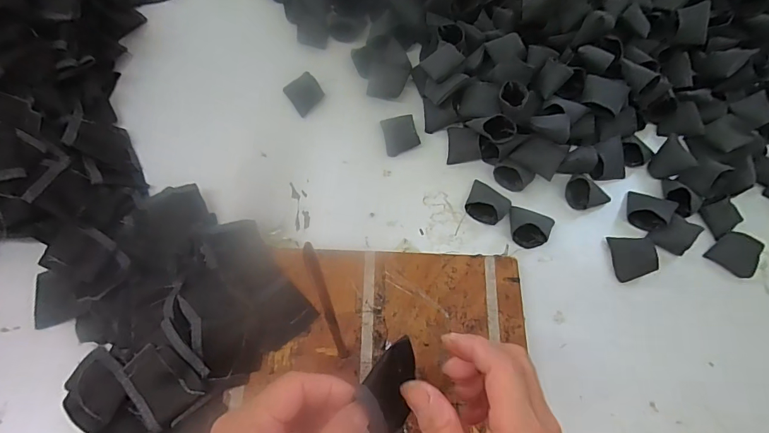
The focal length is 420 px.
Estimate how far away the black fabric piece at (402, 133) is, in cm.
43.7
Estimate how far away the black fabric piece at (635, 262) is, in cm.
39.0
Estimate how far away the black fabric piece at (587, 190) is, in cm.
41.0
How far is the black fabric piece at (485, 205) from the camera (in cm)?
39.9
